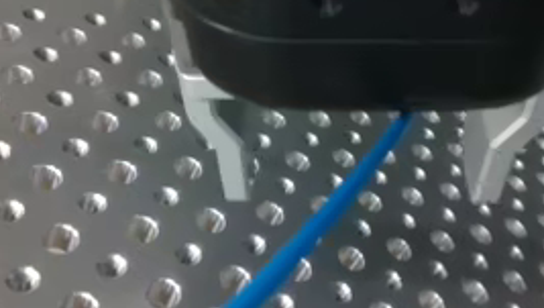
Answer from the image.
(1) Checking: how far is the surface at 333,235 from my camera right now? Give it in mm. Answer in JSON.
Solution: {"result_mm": 193}
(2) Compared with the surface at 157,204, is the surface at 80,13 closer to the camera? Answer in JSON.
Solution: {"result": false}
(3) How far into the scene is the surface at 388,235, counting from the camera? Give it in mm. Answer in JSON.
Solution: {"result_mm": 202}
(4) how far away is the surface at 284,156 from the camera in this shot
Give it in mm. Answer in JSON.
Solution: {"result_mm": 209}
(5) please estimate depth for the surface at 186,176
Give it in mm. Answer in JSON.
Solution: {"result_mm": 186}
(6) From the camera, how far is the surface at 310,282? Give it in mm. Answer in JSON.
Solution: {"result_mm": 178}
